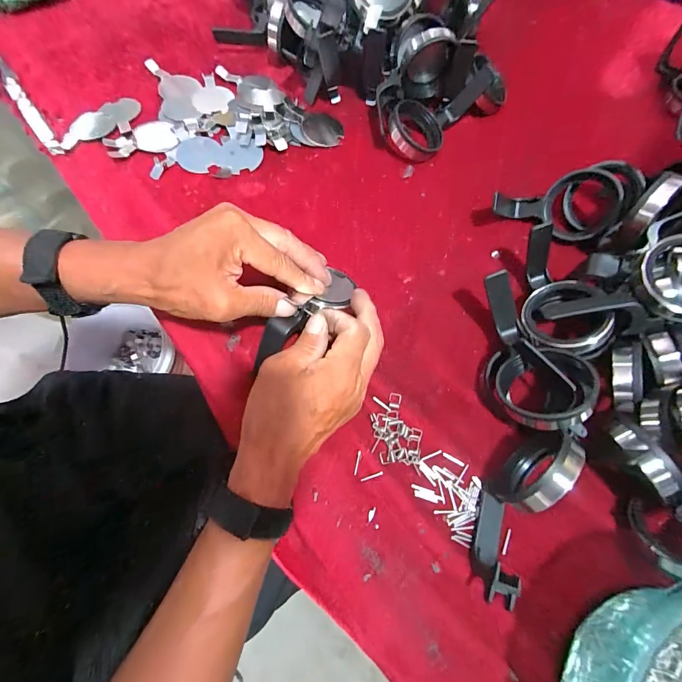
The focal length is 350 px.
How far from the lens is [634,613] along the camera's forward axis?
26.2cm

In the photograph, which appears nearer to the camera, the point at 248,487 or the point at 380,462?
the point at 248,487

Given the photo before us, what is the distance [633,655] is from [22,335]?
1702 mm

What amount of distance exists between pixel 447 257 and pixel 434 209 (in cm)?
7.0

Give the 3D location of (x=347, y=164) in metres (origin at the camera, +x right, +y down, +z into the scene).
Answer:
(0.008, -0.228, 0.449)

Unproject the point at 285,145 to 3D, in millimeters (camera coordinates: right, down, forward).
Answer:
(-71, -249, 444)

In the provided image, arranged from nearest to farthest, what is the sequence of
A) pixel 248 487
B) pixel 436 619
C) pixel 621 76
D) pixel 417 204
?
pixel 248 487 < pixel 436 619 < pixel 417 204 < pixel 621 76

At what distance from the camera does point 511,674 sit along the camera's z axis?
261 millimetres

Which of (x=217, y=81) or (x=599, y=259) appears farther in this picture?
(x=217, y=81)

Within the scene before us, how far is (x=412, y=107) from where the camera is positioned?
440 millimetres

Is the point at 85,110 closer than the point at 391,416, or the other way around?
the point at 391,416

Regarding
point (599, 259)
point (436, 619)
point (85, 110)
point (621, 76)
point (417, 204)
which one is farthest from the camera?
point (621, 76)

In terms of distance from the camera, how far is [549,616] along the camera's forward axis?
0.870 feet

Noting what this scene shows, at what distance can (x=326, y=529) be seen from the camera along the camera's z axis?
290 millimetres

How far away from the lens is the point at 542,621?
0.869 ft

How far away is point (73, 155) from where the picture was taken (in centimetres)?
43.5

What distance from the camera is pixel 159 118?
0.461 metres

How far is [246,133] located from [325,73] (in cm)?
14.4

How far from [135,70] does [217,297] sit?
485 mm

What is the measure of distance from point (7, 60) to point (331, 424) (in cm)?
76.5

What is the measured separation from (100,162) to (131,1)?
15.25 inches

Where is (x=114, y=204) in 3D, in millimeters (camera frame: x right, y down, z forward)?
(-275, -165, 422)

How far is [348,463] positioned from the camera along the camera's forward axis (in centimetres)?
30.8
